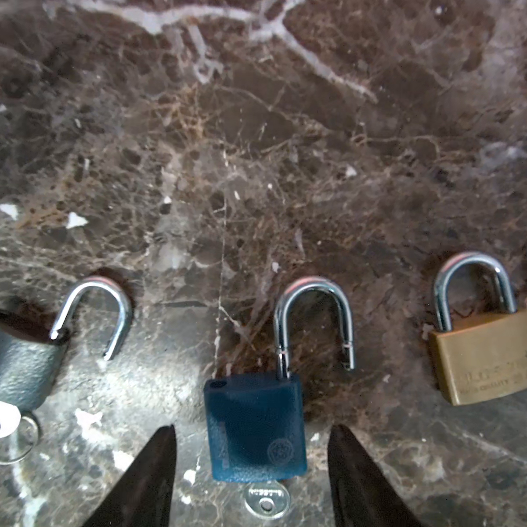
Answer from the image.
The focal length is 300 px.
<question>Which gripper side, right or left, should face away from the padlock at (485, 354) for a sideways push, as the camera sees it?</question>
<answer>Left.</answer>
<question>If this photo were rotated 180 degrees, would the padlock end up left of centre?</question>
<answer>Yes.</answer>
